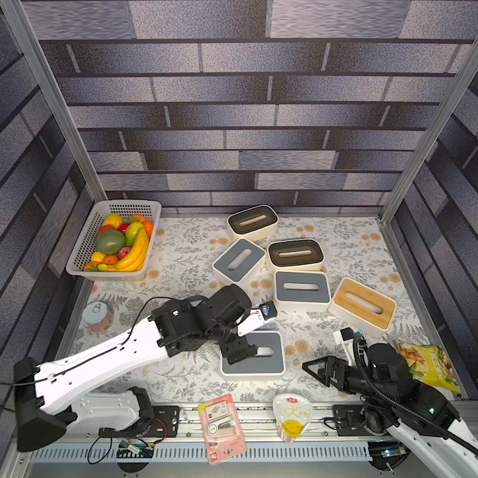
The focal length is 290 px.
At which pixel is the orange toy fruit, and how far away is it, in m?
(148, 226), 1.112 m
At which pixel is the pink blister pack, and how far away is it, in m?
(222, 429), 0.729 m
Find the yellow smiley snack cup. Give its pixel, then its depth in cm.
(292, 412), 68.9 cm
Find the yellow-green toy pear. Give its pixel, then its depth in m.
(132, 228), 1.076 m
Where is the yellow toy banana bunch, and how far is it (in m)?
(133, 261), 0.976 m
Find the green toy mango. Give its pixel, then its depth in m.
(110, 241), 1.030 m
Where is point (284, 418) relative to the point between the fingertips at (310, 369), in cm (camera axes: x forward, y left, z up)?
-6.7, 8.0, -8.5
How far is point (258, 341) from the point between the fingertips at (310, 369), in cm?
15.9
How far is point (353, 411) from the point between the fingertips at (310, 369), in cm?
16.7
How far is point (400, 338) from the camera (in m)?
0.901
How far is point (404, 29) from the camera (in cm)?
76.9
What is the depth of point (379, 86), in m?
0.883
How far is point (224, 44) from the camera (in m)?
0.796
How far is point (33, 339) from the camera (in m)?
0.804
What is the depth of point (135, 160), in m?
1.072
